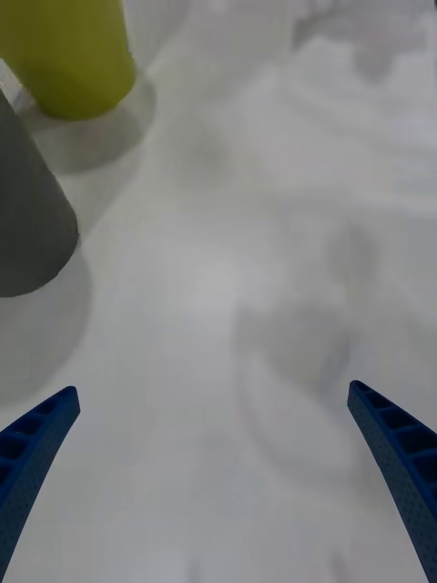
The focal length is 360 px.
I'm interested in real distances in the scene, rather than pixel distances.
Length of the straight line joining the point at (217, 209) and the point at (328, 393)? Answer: That's roughly 24.7 centimeters.
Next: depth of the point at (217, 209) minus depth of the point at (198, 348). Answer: It's 5.8 centimeters farther away.
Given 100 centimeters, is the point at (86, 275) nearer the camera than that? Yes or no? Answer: Yes
